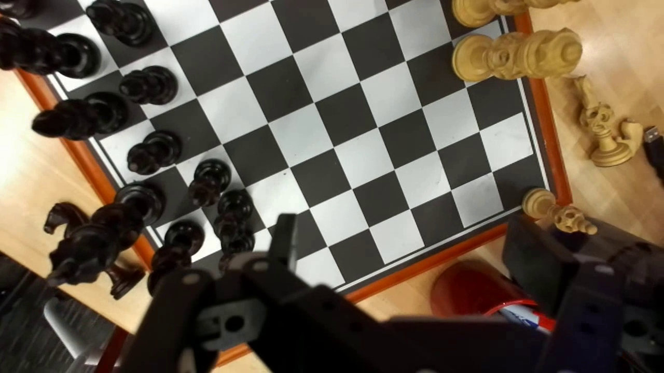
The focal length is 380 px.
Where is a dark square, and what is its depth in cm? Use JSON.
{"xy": [372, 42], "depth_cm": 29.2}
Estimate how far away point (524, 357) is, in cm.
8.3
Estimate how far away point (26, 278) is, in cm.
121.5
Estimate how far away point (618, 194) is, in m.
0.382
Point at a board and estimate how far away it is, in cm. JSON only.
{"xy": [402, 153], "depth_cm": 31.9}
